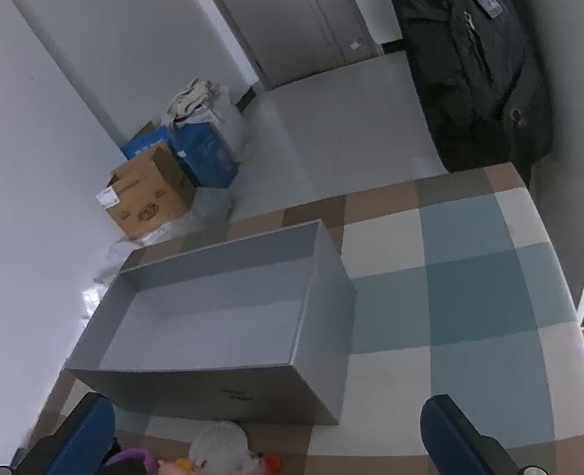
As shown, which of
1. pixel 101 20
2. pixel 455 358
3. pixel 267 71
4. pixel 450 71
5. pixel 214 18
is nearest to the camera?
pixel 455 358

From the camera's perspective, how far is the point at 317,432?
17.7cm

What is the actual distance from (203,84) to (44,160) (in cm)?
70.6

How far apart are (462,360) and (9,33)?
1.527 meters

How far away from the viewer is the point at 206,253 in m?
0.248

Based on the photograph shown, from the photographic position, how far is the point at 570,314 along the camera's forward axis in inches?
6.22

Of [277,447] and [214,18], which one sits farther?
[214,18]

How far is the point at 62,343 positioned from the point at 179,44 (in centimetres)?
167.0

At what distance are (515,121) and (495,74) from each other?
57 millimetres

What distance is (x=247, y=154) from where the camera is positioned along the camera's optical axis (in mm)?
1711

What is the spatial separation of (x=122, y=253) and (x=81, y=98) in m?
0.640

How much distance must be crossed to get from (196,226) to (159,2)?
148.5 centimetres

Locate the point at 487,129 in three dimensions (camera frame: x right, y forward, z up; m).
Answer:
(0.229, 0.378, 0.134)

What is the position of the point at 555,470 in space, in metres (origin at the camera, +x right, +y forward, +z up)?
(0.120, 0.106, -0.096)

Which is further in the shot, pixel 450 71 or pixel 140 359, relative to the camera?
pixel 450 71

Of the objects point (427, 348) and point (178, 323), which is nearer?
point (427, 348)

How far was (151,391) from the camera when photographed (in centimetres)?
19.5

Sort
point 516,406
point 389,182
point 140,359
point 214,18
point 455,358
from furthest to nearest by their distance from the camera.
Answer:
point 214,18 → point 389,182 → point 140,359 → point 455,358 → point 516,406

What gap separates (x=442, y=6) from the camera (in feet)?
1.020

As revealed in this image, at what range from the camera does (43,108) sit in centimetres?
102.1

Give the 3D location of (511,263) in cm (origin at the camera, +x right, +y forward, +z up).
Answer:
(13.9, 20.3, -1.2)

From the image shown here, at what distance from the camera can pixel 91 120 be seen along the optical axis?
48.02 inches

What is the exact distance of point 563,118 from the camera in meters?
0.326
